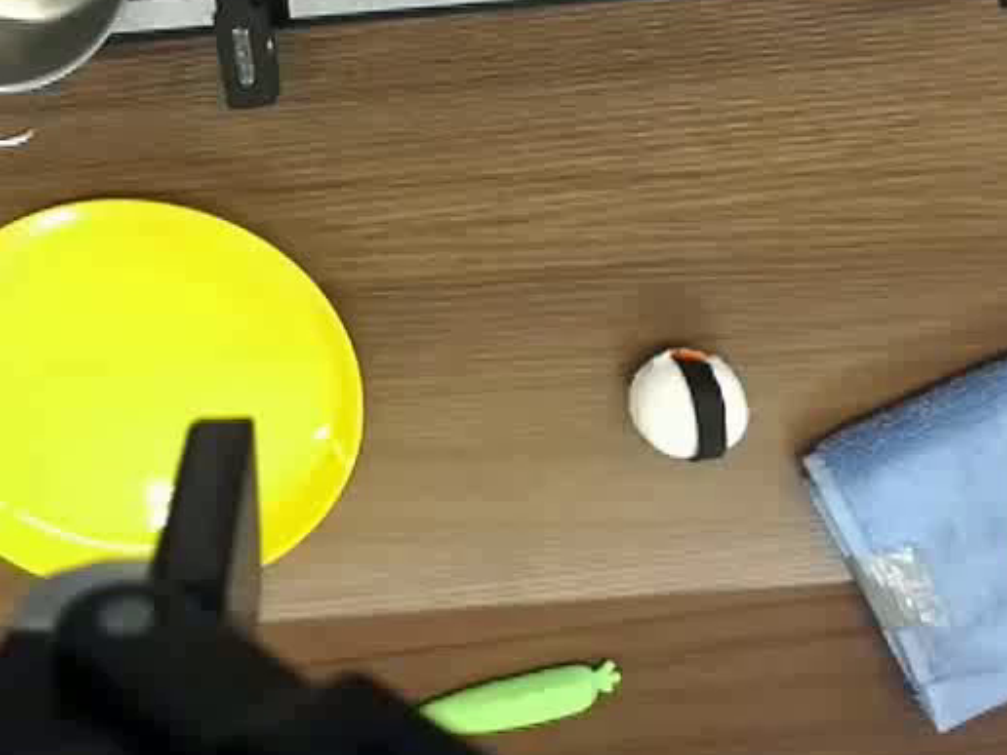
Q1. Verify: width of the white ball @ column 685, row 379 > 2cm? (yes/no)
A1. yes

Q2. How far into the scene is the white ball @ column 685, row 379, counting from the camera, in cm?
A2. The camera is separated from the white ball @ column 685, row 379 by 58cm.

